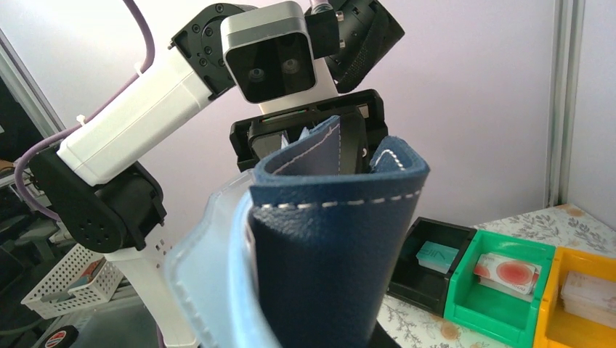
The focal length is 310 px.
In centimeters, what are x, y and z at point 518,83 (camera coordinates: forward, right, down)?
(62.0, 42.0, -18.7)

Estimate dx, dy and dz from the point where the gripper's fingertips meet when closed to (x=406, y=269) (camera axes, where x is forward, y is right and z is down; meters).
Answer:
(0.540, 0.197, 0.155)

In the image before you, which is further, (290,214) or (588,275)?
(588,275)

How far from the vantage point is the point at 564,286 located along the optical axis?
488 mm

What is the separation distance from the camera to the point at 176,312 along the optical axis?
420 millimetres

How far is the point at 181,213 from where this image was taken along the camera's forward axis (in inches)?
28.96

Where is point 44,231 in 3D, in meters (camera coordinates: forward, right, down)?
(2.057, -1.765, 0.366)

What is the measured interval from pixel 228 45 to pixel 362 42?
0.13 meters

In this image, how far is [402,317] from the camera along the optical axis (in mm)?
566

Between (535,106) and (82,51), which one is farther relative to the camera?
(535,106)

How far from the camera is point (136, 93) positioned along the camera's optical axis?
27.7cm

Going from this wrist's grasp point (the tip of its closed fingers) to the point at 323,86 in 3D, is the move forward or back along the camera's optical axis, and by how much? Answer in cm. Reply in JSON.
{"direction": "forward", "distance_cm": 12.4}

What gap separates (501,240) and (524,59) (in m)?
0.35

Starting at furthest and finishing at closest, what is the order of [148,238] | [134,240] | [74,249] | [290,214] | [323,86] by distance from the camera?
[74,249] > [148,238] > [134,240] > [323,86] > [290,214]

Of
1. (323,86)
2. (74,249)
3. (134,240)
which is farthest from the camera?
(74,249)

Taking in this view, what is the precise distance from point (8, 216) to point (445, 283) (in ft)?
9.77

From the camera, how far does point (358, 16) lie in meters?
0.23

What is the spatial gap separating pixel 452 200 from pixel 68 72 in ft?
2.79

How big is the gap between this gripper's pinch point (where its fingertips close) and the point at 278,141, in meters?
0.10

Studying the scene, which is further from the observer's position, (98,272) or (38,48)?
(98,272)

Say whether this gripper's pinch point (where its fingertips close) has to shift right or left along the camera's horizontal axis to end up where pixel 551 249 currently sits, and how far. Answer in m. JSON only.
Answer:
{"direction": "right", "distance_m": 0.399}

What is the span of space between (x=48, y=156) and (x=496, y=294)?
2.239 feet

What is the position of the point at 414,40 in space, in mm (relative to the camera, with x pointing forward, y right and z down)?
(581, 197, -255)

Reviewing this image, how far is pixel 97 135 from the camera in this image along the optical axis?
0.30m

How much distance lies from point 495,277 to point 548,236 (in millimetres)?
197

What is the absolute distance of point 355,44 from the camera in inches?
9.33

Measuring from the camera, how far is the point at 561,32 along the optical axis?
574mm
